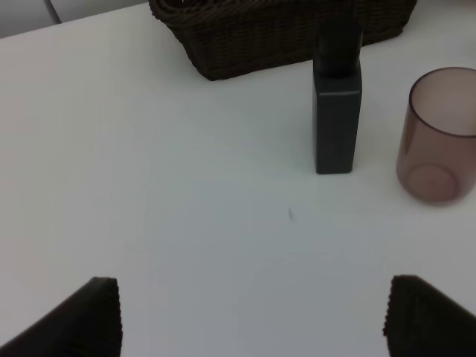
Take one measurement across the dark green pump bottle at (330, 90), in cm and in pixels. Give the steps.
Real span: about 3.4 cm
Edges: (314, 90), (361, 90)
Apparent span = 361 - 314 = 47 px
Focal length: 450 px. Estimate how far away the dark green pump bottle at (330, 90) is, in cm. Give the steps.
Distance = focal length * real span / apparent span = 450 * 3.4 / 47 = 32.6 cm
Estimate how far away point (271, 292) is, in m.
0.366
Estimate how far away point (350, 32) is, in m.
0.327
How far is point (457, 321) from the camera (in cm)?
8.9
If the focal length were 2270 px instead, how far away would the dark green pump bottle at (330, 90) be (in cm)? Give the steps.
Distance = focal length * real span / apparent span = 2270 * 3.4 / 47 = 164.2 cm
